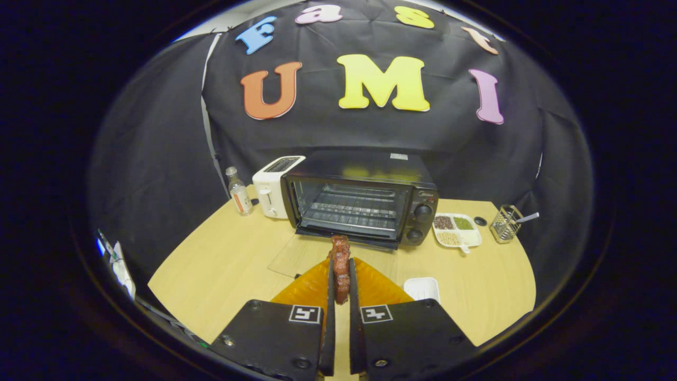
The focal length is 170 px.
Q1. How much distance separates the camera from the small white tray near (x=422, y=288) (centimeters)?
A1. 24.7cm

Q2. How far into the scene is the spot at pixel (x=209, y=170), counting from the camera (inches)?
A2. 32.0in

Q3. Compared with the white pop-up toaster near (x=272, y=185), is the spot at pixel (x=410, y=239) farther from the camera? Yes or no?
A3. No

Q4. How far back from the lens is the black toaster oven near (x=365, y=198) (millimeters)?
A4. 545mm

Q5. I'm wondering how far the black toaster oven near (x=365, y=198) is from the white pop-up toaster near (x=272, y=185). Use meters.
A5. 0.289m

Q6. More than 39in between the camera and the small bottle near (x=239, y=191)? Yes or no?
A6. No

